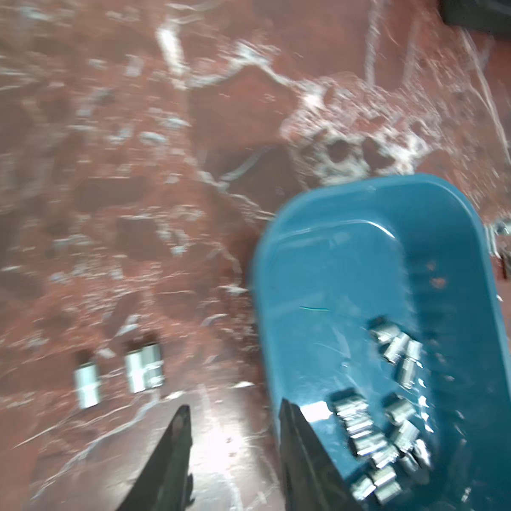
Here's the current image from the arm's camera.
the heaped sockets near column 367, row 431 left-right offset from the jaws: 10.1 centimeters right
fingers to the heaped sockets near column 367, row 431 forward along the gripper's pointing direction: 7.9 centimeters
